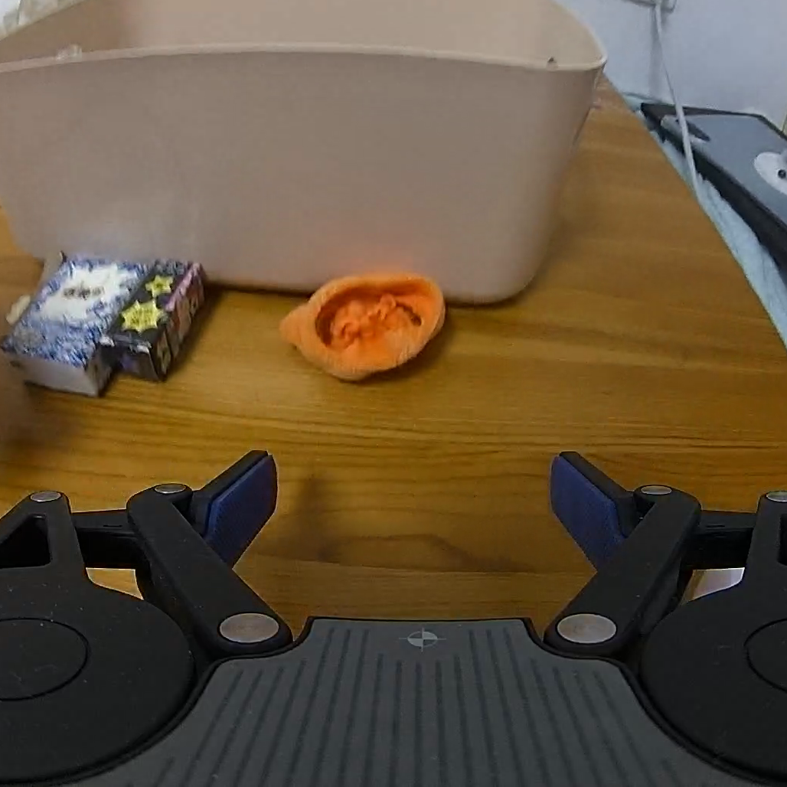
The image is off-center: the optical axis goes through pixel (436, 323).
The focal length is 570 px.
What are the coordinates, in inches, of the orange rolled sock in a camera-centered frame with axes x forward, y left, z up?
(8.9, 0.9, 0.0)
